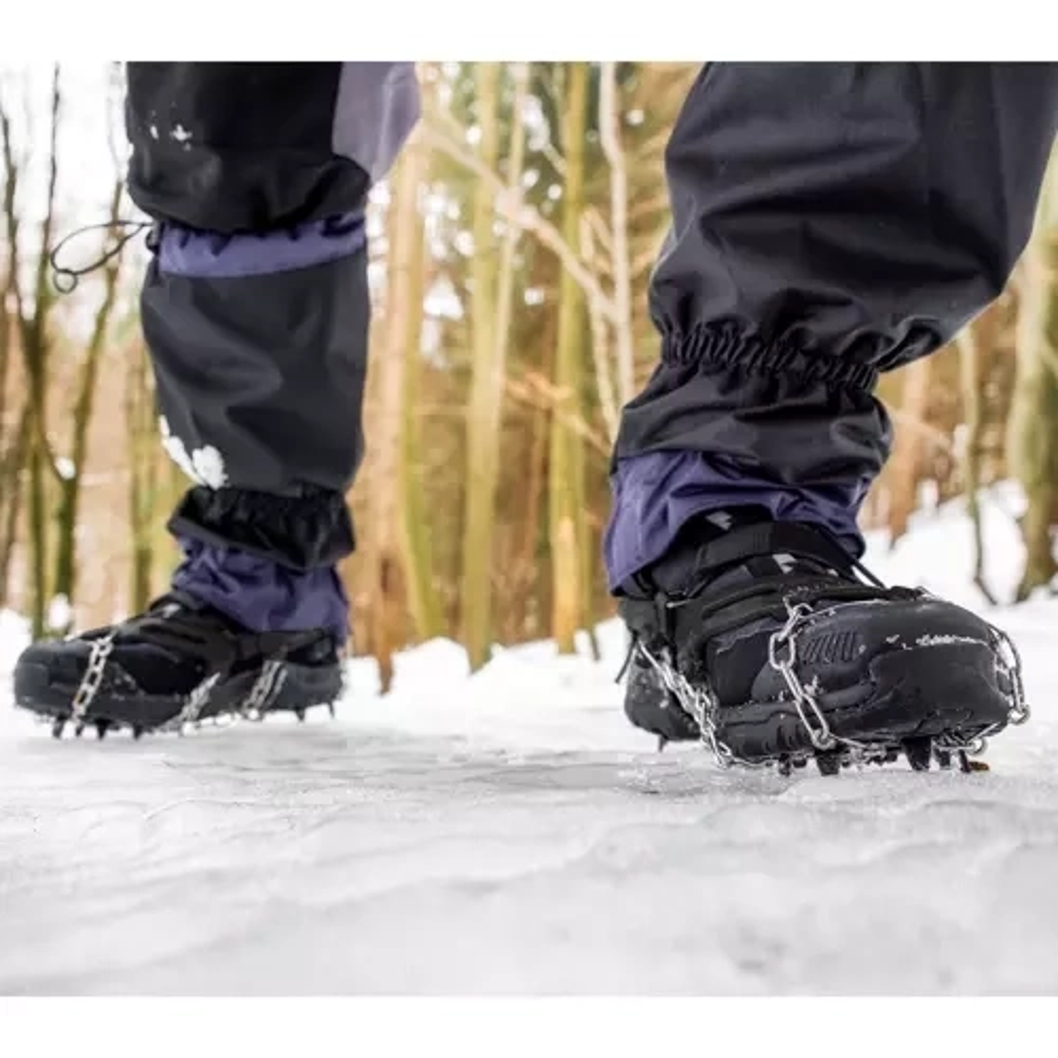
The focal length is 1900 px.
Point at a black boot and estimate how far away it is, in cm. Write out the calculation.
Position in the image: (807, 657)
Opposite edges: (621, 610), (1023, 703)
Size in the image = √((1023 − 621)² + (703 − 610)²) = 413 px
Physical size ≈ 22.3 cm
Depth = focal length × physical size ÷ size in the image = 1900 × 22.3 ÷ 413 = 102.6 cm
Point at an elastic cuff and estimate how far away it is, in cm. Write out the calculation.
Position in the image: (760, 356)
Opposite edges: (663, 339), (877, 377)
Size in the image = √((877 − 663)² + (377 − 339)²) = 217 px
Physical size ≈ 12.8 cm
Depth = focal length × physical size ÷ size in the image = 1900 × 12.8 ÷ 217 = 112.1 cm
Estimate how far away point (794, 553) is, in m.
1.094
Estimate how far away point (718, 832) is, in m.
0.900
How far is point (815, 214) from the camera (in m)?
1.101
